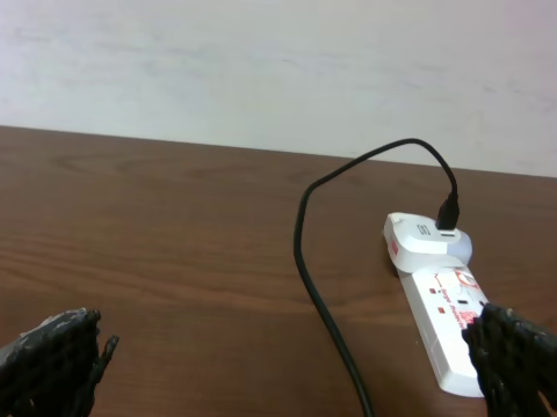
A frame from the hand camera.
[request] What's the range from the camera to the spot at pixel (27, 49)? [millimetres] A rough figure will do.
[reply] about 542 millimetres
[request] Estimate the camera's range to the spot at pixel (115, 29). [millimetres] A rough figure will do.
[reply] about 524 millimetres
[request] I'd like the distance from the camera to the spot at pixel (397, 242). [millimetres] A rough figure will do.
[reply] about 344 millimetres
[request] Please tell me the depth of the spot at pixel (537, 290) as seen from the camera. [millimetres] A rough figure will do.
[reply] about 372 millimetres
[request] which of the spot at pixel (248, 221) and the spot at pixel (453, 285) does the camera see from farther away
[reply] the spot at pixel (248, 221)
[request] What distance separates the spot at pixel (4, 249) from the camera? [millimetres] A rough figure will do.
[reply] about 356 millimetres
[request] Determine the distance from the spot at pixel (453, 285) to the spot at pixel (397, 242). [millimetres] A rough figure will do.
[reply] about 59 millimetres
